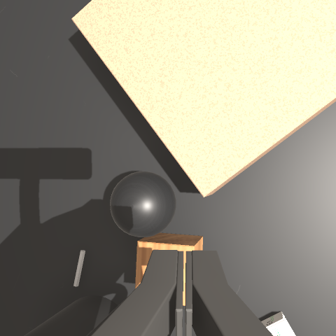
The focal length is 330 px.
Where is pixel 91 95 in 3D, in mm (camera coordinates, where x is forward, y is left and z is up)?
(336, 76, 73)

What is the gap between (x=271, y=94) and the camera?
0.24 meters

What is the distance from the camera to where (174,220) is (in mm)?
310

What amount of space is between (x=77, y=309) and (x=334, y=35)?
301mm

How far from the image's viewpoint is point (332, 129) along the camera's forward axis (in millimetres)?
277

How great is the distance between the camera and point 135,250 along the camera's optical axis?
0.32 meters

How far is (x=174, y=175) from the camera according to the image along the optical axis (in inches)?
12.28

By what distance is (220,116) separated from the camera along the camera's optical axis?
24.8cm

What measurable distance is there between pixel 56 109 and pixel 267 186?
224 millimetres

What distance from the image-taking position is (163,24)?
0.859ft

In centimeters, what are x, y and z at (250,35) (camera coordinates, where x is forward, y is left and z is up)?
(24.4, -6.2, 9.9)

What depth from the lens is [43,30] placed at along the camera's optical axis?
13.89 inches

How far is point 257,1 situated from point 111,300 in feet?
0.96

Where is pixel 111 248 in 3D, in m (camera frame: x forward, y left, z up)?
(0.326, 0.055, -0.079)

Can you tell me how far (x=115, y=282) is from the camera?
32.3 cm
